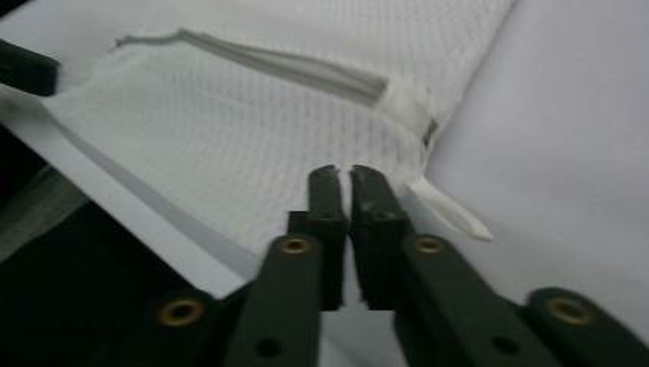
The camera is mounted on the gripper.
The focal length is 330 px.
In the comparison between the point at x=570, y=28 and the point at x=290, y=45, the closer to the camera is the point at x=570, y=28.
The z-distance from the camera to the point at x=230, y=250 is 0.155 metres.
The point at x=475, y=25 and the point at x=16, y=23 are 0.572 metres apart.
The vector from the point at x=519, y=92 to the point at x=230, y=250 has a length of 0.158 metres.
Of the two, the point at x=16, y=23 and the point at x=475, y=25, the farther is the point at x=16, y=23.
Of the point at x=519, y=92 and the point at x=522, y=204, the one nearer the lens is the point at x=522, y=204.
